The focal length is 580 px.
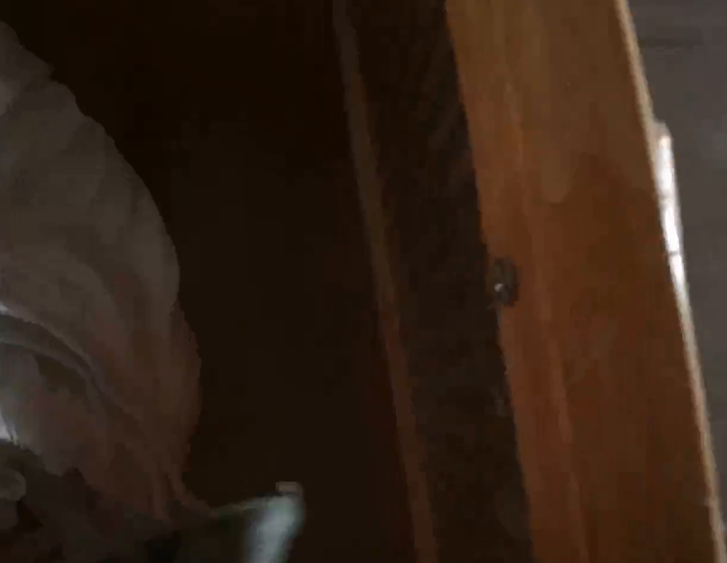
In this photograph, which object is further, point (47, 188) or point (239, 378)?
point (239, 378)

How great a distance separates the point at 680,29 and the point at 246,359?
1.073m

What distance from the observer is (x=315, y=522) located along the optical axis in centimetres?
38.5

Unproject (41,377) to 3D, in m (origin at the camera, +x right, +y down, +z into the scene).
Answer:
(-0.084, 0.024, 0.150)

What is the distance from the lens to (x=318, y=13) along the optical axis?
317 mm

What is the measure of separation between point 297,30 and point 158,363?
0.218 m

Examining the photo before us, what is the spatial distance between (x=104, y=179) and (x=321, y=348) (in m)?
0.221

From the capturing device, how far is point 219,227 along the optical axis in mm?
401

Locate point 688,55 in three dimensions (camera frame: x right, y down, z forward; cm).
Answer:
(61.1, -45.0, 103.2)

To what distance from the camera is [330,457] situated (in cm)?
39.0

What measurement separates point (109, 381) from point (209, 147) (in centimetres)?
26.4

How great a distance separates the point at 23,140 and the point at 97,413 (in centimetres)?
8.1

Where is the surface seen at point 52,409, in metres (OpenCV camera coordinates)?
(-0.081, 0.032, 0.150)

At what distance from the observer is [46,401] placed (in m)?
0.149

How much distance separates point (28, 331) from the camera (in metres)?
0.148

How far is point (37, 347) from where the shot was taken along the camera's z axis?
15.0 cm

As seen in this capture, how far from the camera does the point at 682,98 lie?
1.026 meters

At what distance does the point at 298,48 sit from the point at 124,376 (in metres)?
0.241

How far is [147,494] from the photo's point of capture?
192 mm
